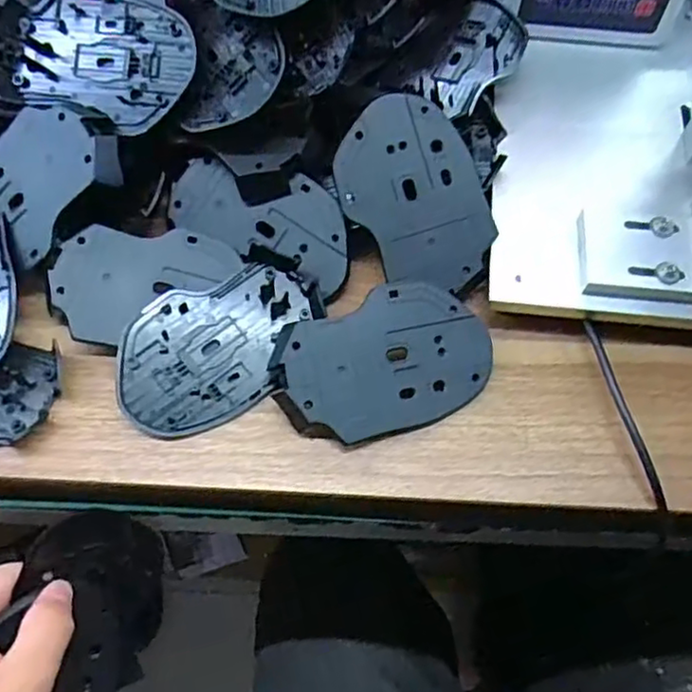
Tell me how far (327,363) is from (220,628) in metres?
0.82

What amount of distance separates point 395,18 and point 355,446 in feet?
0.90

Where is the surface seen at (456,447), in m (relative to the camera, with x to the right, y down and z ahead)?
(0.057, 0.052, 0.340)

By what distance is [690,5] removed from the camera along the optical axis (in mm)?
452

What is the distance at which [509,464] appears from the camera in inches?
13.26

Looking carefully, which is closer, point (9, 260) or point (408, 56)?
point (9, 260)

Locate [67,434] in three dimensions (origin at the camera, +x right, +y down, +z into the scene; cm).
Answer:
(-14.4, 4.6, 34.4)

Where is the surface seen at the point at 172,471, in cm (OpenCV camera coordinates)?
(-8.8, 6.3, 33.5)

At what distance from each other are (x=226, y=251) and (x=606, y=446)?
22.9 centimetres

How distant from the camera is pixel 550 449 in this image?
13.41 inches

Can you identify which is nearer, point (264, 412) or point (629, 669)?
point (264, 412)

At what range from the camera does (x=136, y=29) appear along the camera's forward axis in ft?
1.19

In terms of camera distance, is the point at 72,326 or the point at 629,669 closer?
the point at 72,326

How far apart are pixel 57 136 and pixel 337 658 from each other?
0.42 metres

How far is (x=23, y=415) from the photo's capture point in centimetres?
34.4

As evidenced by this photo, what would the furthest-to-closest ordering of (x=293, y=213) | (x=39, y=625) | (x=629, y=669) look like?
(x=629, y=669)
(x=293, y=213)
(x=39, y=625)

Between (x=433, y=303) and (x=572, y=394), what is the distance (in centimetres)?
8.8

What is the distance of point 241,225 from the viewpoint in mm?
377

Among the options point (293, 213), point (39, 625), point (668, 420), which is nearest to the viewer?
point (39, 625)

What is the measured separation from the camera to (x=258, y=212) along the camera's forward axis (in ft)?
1.24

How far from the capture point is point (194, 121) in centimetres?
35.9

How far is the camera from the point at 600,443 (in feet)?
1.12

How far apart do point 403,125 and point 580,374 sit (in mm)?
166
